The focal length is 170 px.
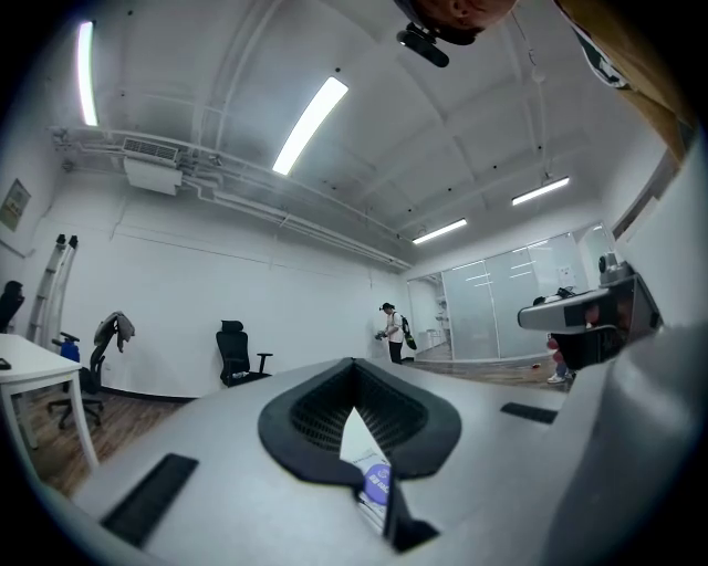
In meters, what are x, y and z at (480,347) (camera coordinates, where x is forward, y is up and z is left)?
(3.078, -1.539, -2.905)

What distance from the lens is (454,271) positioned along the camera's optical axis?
385.1 cm

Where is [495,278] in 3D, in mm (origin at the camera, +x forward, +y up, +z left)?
(3113, 45, -3242)

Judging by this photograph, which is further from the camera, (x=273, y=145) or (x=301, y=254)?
(x=301, y=254)

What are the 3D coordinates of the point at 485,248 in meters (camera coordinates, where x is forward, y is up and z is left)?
(3.344, 0.765, -3.179)

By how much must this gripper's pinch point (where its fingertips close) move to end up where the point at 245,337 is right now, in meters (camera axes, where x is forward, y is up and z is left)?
(1.899, -0.748, 1.492)

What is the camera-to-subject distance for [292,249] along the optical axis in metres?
2.90

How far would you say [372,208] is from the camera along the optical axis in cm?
366.1

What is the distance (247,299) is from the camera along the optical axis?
2.19 meters

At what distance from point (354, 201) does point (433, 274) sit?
9.185ft

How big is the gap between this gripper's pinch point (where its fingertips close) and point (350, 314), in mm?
3395

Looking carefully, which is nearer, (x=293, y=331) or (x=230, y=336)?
(x=230, y=336)

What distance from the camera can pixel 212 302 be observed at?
1847 millimetres

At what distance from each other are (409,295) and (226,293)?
445.4cm

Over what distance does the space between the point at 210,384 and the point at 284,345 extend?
1189 mm

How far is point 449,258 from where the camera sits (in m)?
3.98

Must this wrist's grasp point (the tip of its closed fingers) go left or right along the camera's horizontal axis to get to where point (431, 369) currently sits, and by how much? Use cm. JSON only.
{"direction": "right", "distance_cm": 174.1}

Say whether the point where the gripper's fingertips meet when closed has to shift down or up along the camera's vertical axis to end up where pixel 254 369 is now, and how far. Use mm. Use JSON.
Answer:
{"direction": "down", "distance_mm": 1220}

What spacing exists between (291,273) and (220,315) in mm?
1296

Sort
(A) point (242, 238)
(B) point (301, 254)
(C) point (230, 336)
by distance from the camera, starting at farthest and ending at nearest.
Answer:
(B) point (301, 254), (A) point (242, 238), (C) point (230, 336)

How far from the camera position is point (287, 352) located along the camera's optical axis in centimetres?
239.3

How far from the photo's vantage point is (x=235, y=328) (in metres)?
1.90

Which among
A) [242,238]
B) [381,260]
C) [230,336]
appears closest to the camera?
[230,336]

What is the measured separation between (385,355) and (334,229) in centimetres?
321.8

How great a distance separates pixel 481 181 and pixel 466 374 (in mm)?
3767

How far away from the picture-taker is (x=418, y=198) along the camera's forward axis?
131.38 inches

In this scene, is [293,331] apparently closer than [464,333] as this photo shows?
Yes
